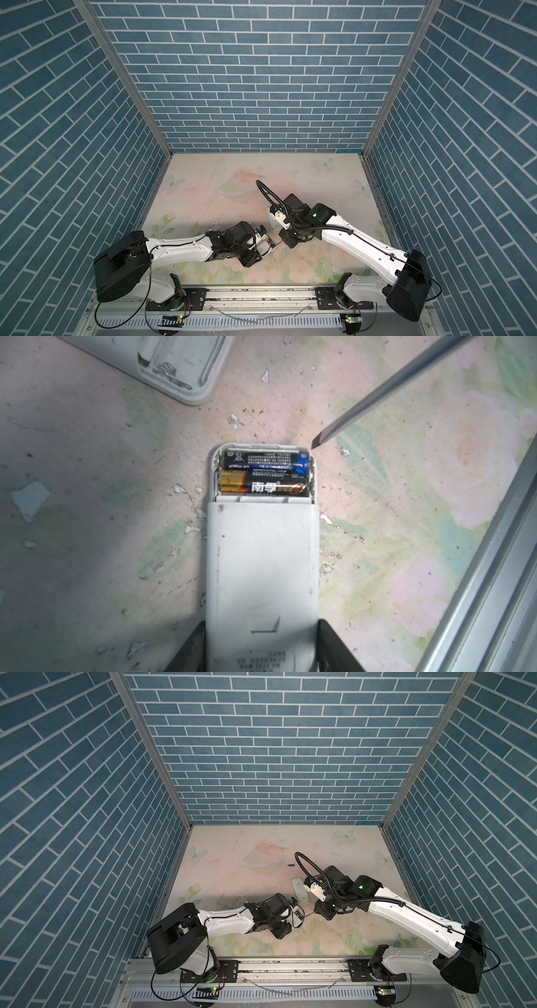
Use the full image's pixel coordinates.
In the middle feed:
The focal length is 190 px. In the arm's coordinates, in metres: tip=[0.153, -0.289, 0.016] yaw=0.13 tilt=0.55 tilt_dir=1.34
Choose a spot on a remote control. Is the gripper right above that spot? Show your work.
Remote control: pixel (261, 556)
Going straight down, the gripper lands at: (259, 629)
Offset right in the image ≈ -0.002 m
Offset up in the image ≈ 0.034 m
Image right, in the arm's axes = (cos(yaw), sin(yaw)) = (cos(0.13), sin(0.13)) = (0.992, 0.130)
Image up, in the arm's axes = (-sin(yaw), cos(yaw)) = (-0.130, 0.992)
Move = offset right · image right + offset up · image up = -0.002 · (0.992, 0.130) + 0.034 · (-0.130, 0.992) = (-0.006, 0.033) m
New position = tip + move = (0.153, -0.289) + (-0.006, 0.033) = (0.147, -0.256) m
Length of the move = √((-0.006)² + 0.033²) = 0.034 m
Lined up (within 0.02 m)? 0.034 ≥ 0.02, so no
